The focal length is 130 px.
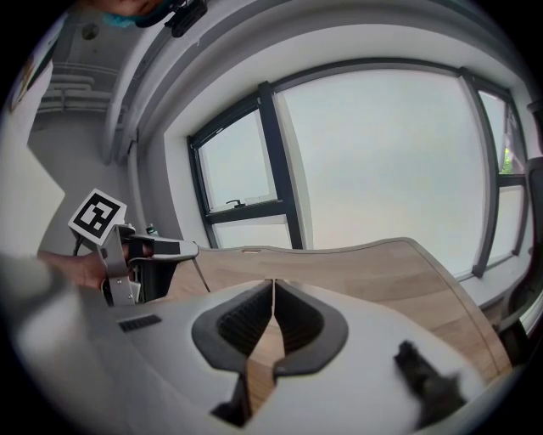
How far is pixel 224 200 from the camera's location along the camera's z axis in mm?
1157

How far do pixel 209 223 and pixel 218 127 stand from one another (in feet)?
2.99

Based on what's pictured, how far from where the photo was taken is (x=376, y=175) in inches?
25.12

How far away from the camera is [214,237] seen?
1.28 m

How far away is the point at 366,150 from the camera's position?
0.63 metres

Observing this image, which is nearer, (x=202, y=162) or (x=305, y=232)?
(x=305, y=232)

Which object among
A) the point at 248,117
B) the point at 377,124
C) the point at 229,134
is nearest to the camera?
the point at 377,124

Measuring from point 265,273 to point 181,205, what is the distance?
1068 mm

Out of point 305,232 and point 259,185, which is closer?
point 305,232

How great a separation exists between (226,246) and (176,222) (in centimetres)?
55.0

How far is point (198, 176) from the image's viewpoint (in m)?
1.15

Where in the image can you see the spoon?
(201, 278)

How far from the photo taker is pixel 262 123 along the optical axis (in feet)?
2.45

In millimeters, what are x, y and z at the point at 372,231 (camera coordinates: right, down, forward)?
(649, 98, 717)

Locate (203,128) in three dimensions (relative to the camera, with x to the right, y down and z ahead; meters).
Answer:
(-0.682, -0.848, 1.002)

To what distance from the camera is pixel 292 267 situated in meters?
0.40

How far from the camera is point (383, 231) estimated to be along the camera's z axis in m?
0.69

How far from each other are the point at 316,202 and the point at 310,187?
110 millimetres
